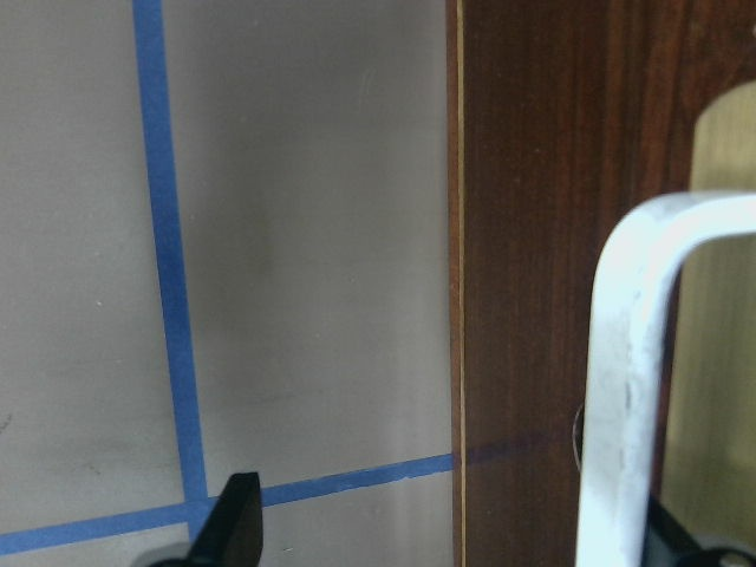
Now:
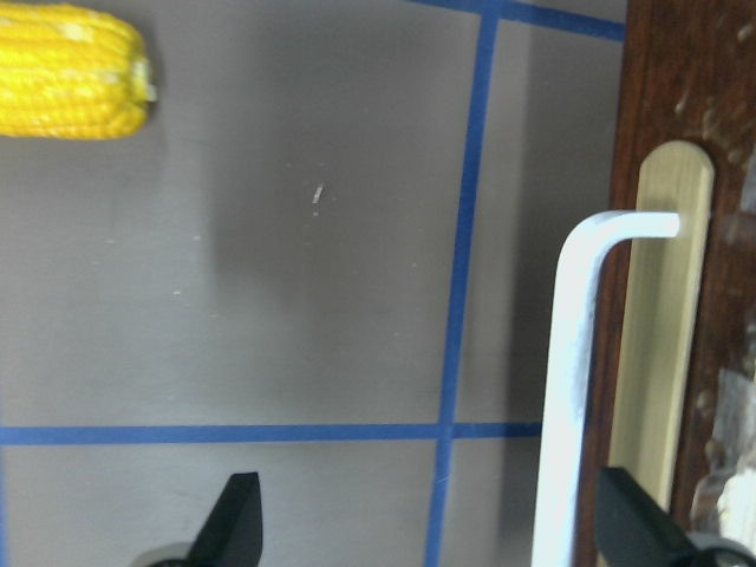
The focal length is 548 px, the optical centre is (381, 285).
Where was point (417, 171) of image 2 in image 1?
[72, 170]
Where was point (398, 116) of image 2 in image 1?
[20, 91]
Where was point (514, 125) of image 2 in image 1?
[216, 89]
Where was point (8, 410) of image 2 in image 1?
out of view
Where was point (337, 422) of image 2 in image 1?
[29, 525]
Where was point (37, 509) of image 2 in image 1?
out of view
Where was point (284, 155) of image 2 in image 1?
out of view
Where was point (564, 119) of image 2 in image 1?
[293, 75]
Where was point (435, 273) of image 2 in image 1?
[135, 310]
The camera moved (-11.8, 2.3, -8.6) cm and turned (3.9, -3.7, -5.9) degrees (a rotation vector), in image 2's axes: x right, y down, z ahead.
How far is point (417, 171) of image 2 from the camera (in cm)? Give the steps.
In image 1: (72, 170)
Lens distortion: small
Corrected for the turn = (72, 170) rotated by (-3.9, 3.7, 5.9) degrees = (132, 184)
Shift in x = 132 - 417 = -285 px
Pixels from centre = 132 - 381 = -249 px
Depth = (focal length * move right - pixels from centre * move ahead) / shift = (548 * (-11.8) - (-249) * (-8.6)) / (-285) = (-6466.4 - 2141.4) / (-285) = -8607.8 / (-285) = 30.2 cm
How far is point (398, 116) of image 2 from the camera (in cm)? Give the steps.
In image 1: (20, 91)
Lens distortion: small
Corrected for the turn = (20, 91) rotated by (-3.9, 3.7, 5.9) degrees = (94, 106)
Shift in x = 94 - 398 = -304 px
Pixels from centre = 94 - 381 = -287 px
Depth = (focal length * move right - pixels from centre * move ahead) / shift = (548 * (-11.8) - (-287) * (-8.6)) / (-304) = (-6466.4 - 2468.2) / (-304) = -8934.6 / (-304) = 29.4 cm
